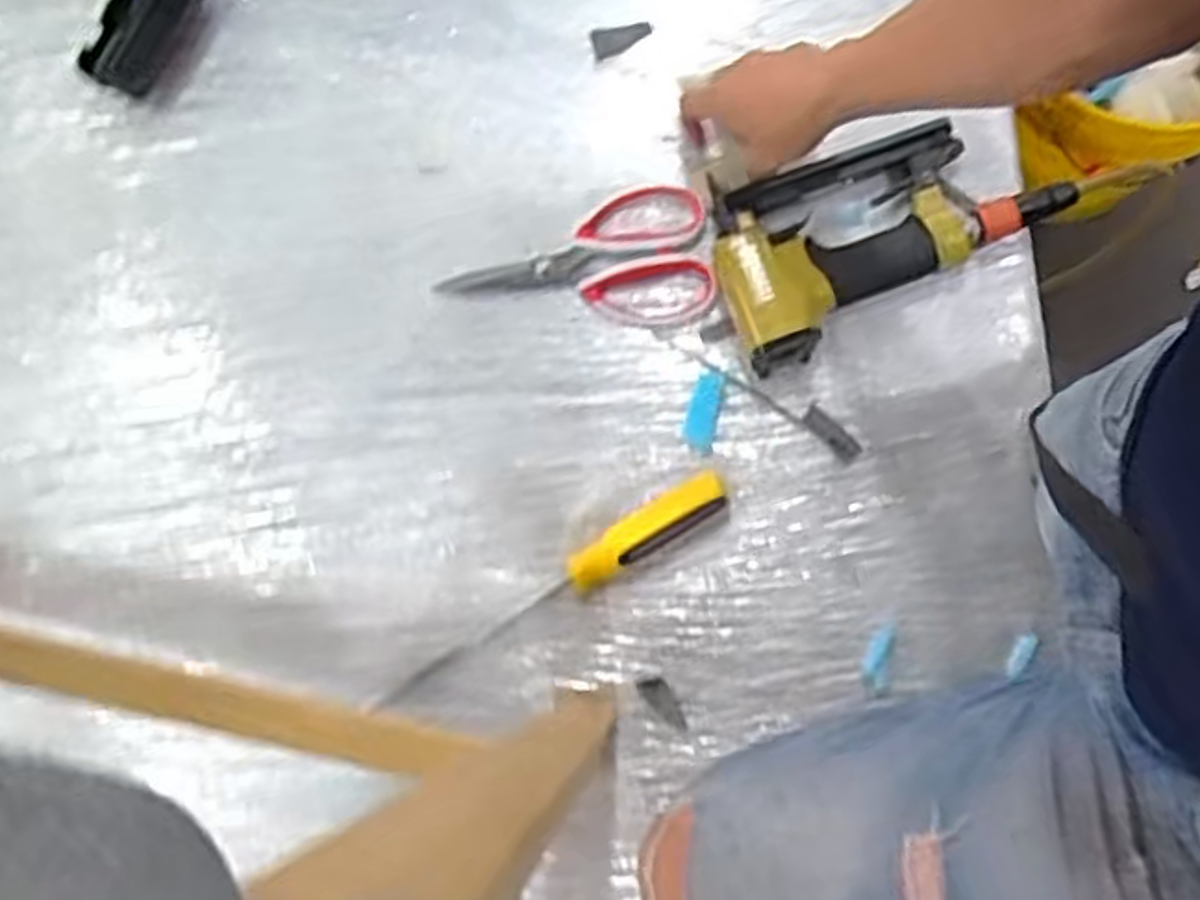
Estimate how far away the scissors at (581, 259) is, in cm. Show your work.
Edges: (435, 292), (704, 207)
True size across the view ≈ 20.0 cm
Size in pixels = √((704 - 435)² + (292 - 207)²) = 282 px
Focal length ≈ 1130 px
Depth = focal length · true size / size in pixels = 1130 · 20.0 / 282 = 80.1 cm
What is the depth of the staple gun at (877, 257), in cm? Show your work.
Edges: (735, 334), (1077, 185)
True size across the view ≈ 26.4 cm
Size in pixels = √((1077 - 735)² + (334 - 185)²) = 373 px
Depth = focal length · true size / size in pixels = 1130 · 26.4 / 373 = 80.0 cm
